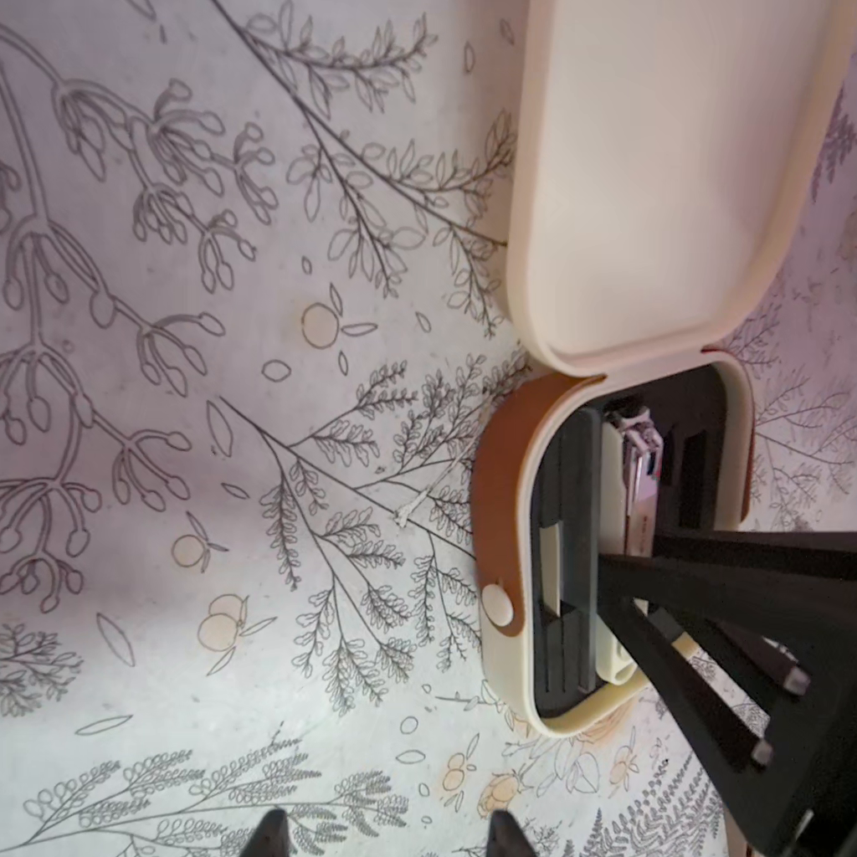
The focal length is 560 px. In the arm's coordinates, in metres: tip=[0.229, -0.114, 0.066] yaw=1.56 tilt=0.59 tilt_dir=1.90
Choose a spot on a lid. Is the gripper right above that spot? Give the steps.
Lid: at (679, 94)
Going straight down, the gripper lands at: (279, 673)
Error right in the picture ~ 0.107 m
Error up in the picture ~ 0.129 m
Picture right, in the arm's axes = (cos(yaw), sin(yaw)) = (cos(1.56), sin(1.56)) = (0.011, 1.000)
Picture up, in the arm's axes = (-sin(yaw), cos(yaw)) = (-1.000, 0.011)
Move = error right * picture right + error up * picture up = 0.107 * (0.011, 1.000) + 0.129 * (-1.000, 0.011) = (-0.128, 0.108) m
New position = tip + move = (0.229, -0.114) + (-0.128, 0.108) = (0.101, -0.006) m
Distance to move = sqrt((-0.128)**2 + 0.108**2) = 0.167 m
Lined up (within 0.02 m)? 0.167 >= 0.02, so no
